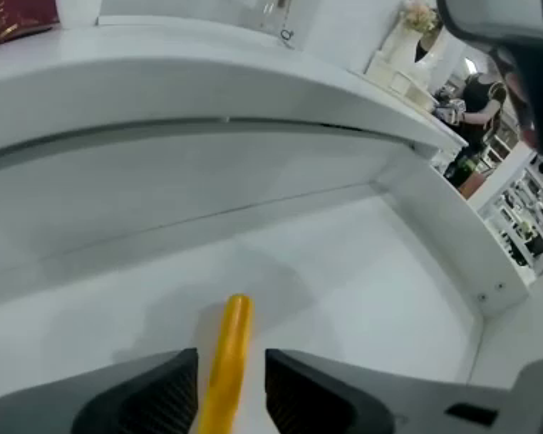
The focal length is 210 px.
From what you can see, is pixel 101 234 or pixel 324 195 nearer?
pixel 101 234

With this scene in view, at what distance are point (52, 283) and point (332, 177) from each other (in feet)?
0.939

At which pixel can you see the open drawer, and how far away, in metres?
(376,263), 0.220 metres

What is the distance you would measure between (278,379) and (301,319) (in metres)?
0.073

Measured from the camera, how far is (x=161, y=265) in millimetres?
135

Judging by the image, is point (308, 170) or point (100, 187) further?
point (308, 170)

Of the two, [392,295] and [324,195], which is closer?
[392,295]

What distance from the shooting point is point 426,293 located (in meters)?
0.219

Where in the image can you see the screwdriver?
(227, 349)

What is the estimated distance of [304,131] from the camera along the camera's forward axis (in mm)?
174

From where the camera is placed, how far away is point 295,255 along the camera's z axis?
0.187 m

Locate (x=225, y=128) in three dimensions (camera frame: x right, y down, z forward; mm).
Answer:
(-27, -57, 131)

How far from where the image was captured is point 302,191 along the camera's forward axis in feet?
0.795

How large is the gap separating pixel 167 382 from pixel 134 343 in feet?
0.195

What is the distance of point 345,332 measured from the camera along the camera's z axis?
0.153 meters

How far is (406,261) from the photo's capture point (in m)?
0.243

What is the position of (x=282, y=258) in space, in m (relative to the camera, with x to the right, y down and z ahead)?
(0.010, 0.035, 0.180)

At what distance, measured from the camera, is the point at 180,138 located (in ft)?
0.371

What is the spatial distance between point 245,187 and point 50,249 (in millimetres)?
159
